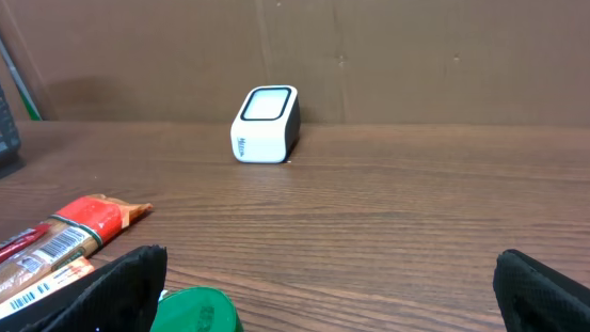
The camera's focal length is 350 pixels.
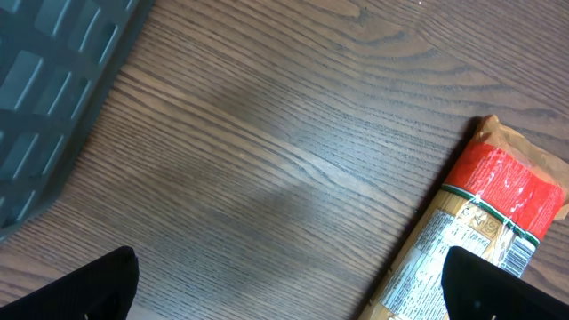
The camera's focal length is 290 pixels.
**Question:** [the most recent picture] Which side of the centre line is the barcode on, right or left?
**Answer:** right

